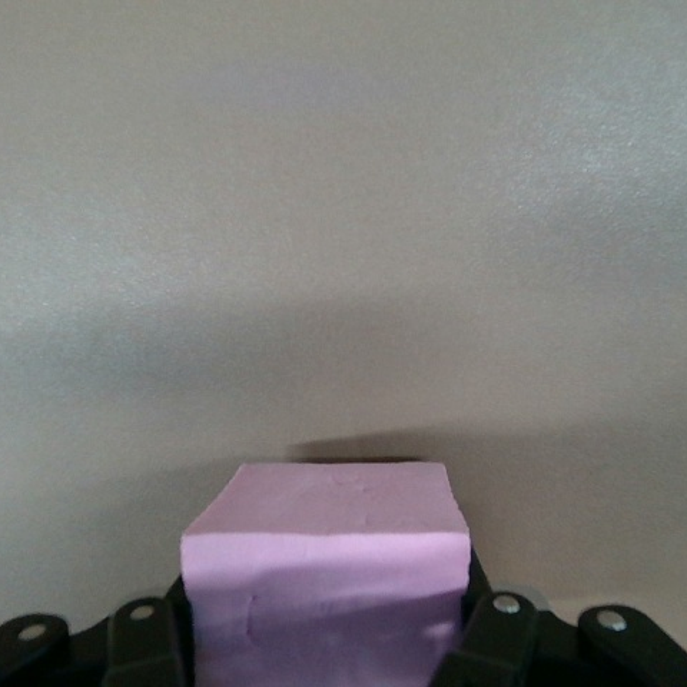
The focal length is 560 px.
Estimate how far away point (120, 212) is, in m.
0.182
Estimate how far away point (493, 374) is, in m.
0.181
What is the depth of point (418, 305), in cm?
17.9
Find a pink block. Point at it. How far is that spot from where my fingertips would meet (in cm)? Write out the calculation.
Where the fingertips would meet: pixel (339, 547), depth ≈ 16.4 cm
Pink block: pixel (325, 571), depth ≈ 11.4 cm
Ahead = object depth − fingertip depth = 11.4 − 16.4 = -5.0 cm
Right of the fingertips ≈ 0.0 cm
Down from the fingertips ≈ -1.3 cm
Distance = √(ahead² + right² + down²) = √((-5.0)² + 0.0² + (-1.3)²) = 5.2 cm
